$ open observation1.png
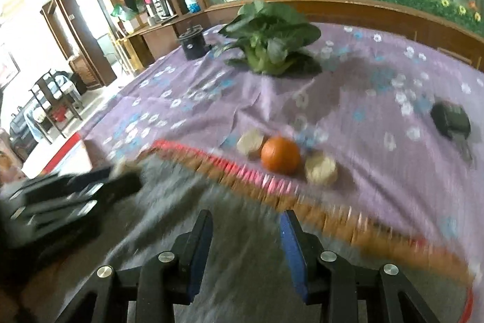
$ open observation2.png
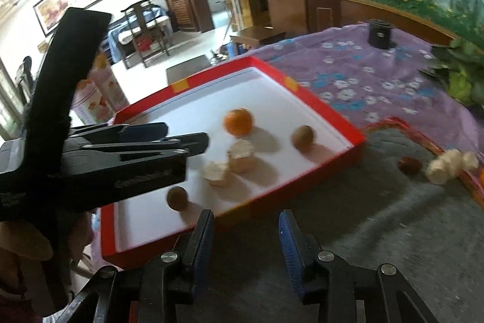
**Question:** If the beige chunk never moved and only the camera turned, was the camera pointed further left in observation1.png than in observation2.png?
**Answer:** yes

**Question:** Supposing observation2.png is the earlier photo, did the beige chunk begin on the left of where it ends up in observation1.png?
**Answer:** yes

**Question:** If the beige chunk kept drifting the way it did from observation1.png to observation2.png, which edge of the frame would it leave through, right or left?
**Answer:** left

